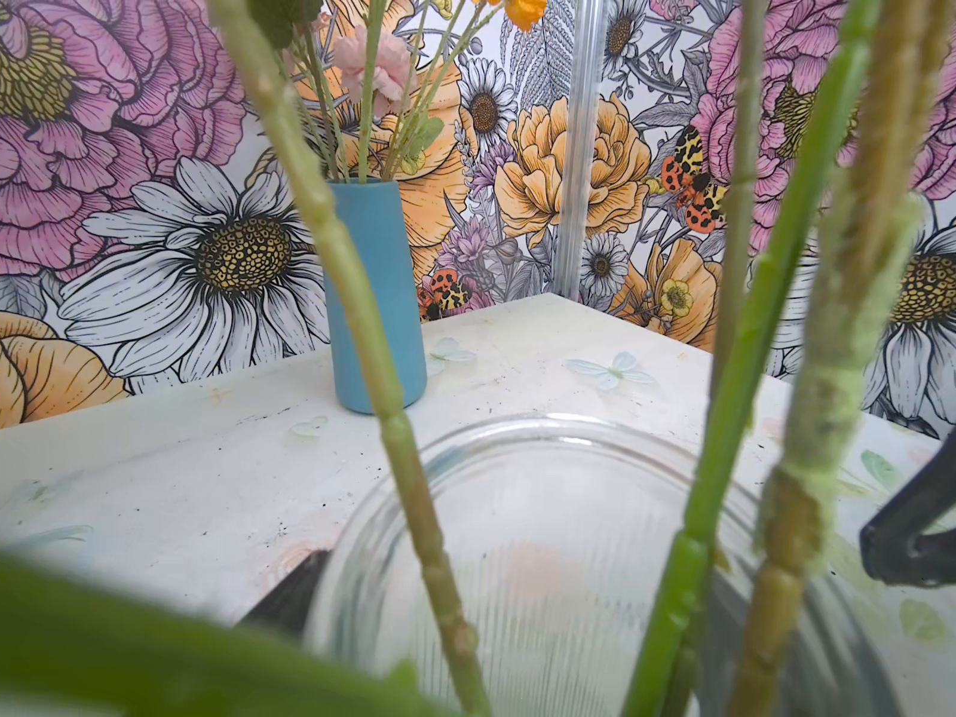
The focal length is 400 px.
Reading across the image the way English is read, which one comes later, the rose stem @ (688, 563) or the blue vase @ (369, 207)? the rose stem
Which side of the blue vase @ (369, 207) do I put my fingers on to slide it farther from the gripper, right or left, in the camera view? right
Suppose one were moved onto the camera's line of sight to the other, both keeping their distances. Which of the blue vase @ (369, 207) or the rose stem @ (688, 563) would do the blocking? the rose stem
